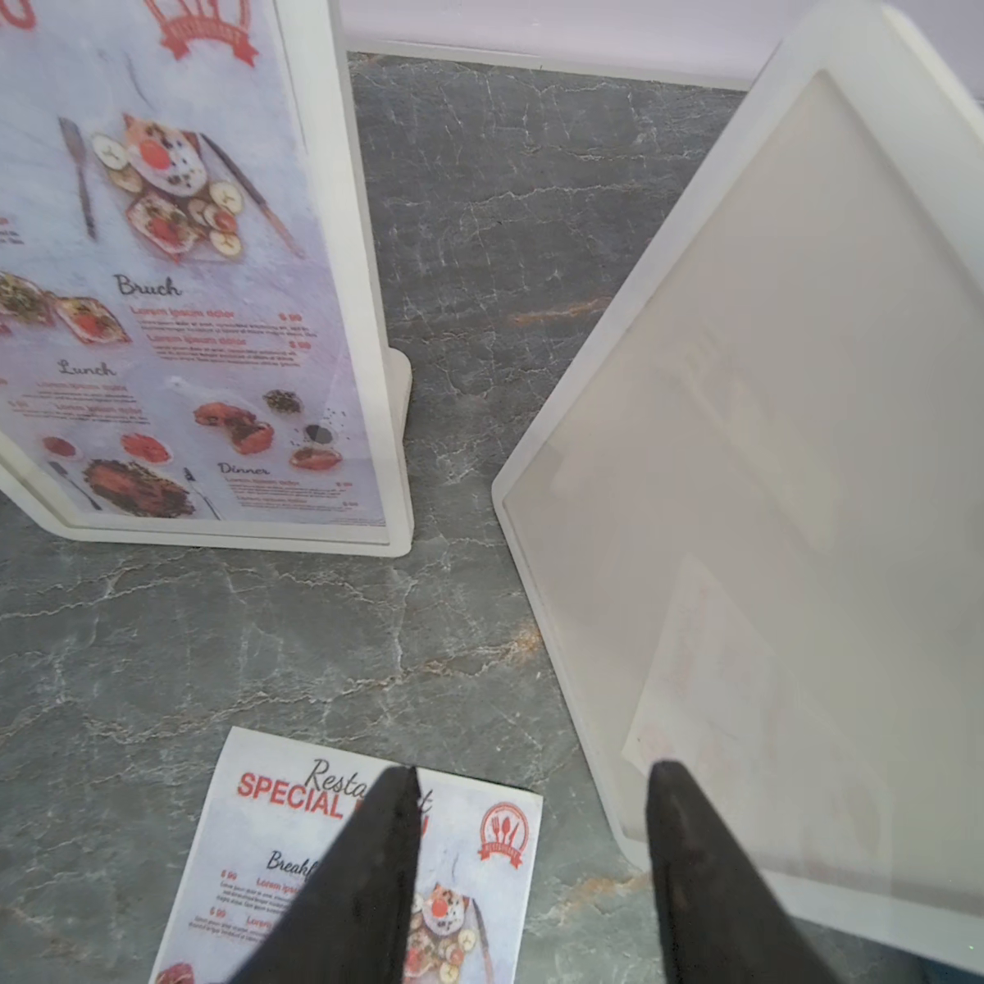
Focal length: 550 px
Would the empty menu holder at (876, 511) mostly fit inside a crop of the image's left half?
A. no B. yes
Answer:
A. no
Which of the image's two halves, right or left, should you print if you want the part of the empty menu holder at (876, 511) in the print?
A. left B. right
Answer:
B. right
